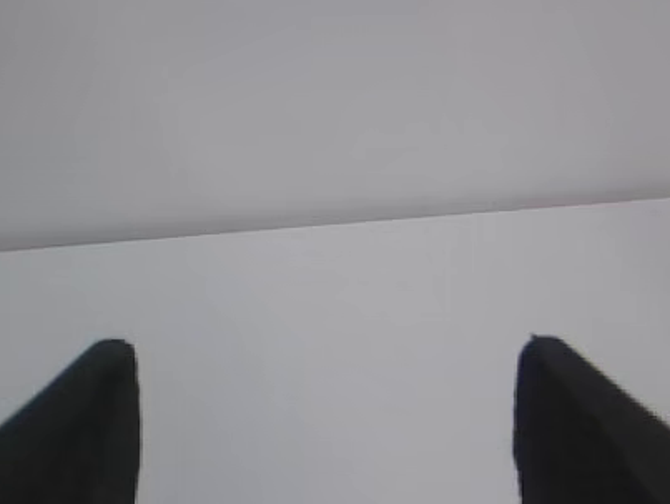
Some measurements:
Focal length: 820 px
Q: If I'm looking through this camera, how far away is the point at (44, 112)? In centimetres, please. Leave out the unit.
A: 63.3
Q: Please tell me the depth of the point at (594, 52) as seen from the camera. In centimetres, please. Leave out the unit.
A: 63.8
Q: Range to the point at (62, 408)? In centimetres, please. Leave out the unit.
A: 9.6
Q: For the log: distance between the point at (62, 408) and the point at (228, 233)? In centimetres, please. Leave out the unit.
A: 61.5
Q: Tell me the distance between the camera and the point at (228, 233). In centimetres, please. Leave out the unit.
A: 70.6
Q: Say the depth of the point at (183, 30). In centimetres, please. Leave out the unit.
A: 59.6
